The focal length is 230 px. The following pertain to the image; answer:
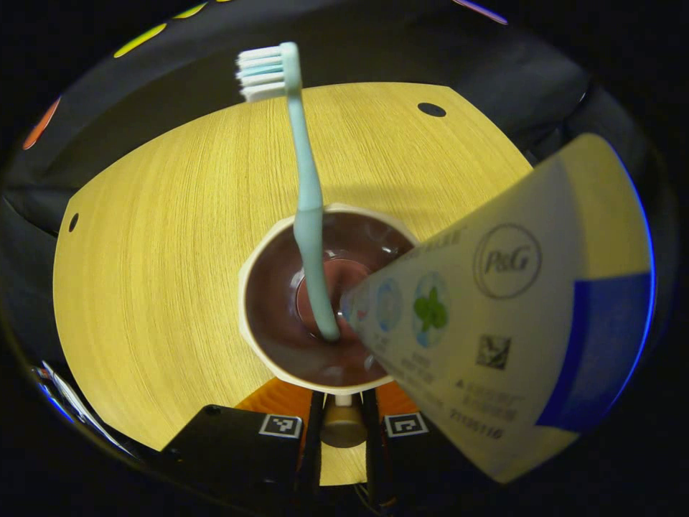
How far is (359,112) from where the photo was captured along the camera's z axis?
0.315 metres

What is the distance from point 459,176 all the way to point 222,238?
336 millimetres

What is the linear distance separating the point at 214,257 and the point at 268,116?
28.6 cm

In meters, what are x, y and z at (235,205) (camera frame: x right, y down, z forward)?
(-0.139, -0.078, 0.264)

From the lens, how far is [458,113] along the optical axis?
0.331 meters

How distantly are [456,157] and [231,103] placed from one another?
454 millimetres

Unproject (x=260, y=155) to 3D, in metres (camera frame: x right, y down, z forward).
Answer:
(-0.121, -0.169, 0.285)

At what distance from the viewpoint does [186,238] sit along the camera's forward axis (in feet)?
0.826

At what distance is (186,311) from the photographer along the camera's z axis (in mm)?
228

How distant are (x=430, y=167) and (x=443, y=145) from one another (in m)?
0.071

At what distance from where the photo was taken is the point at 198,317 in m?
0.227

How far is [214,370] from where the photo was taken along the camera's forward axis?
0.212m

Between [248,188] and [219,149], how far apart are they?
123mm

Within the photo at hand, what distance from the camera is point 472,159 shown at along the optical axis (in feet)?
0.971

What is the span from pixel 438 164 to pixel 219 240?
0.322 meters

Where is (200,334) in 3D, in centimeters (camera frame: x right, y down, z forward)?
(-17.3, 10.2, 22.2)

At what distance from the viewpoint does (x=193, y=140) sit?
0.302m

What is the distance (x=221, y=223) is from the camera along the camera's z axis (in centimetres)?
25.7
